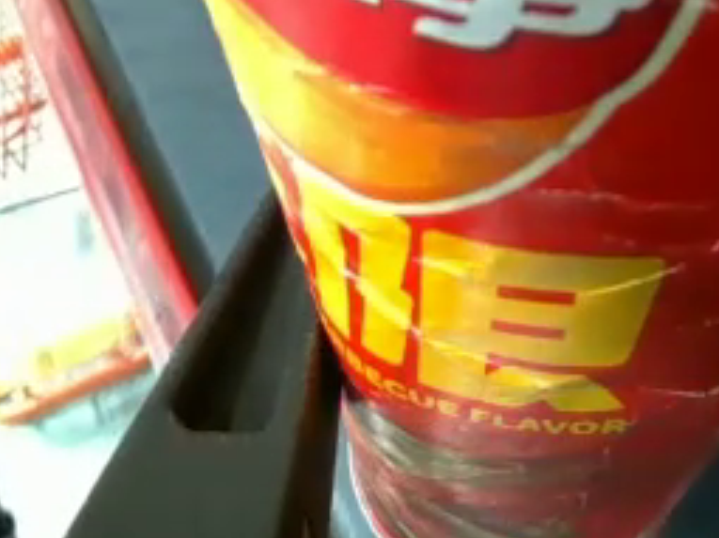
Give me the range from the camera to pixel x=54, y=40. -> 31.2 centimetres
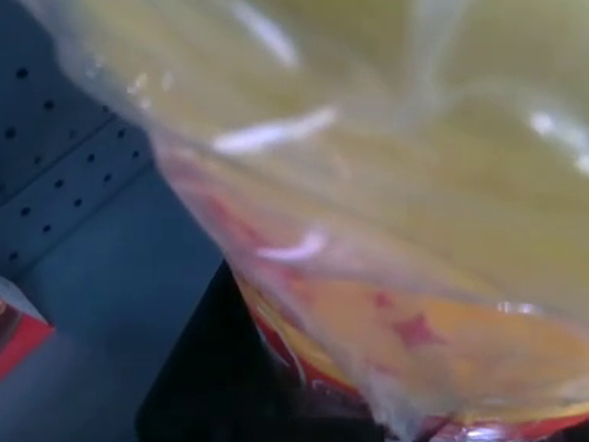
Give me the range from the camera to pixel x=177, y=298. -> 32.4 centimetres
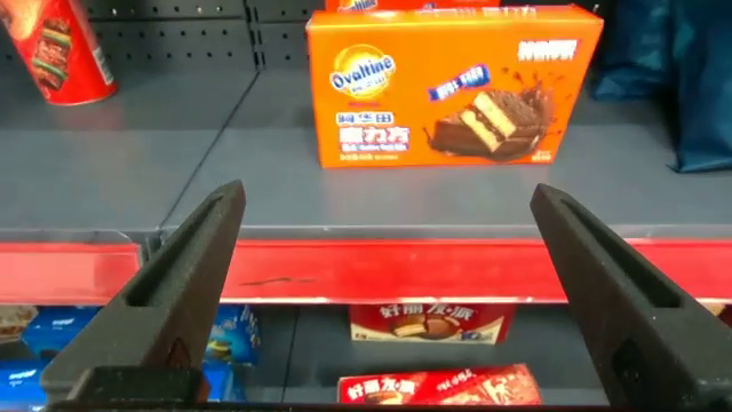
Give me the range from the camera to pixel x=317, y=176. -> 27.9 centimetres
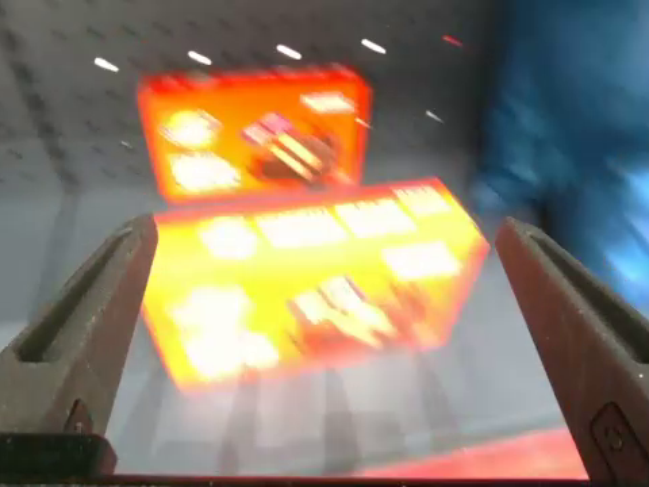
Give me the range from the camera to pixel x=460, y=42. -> 44.1 centimetres
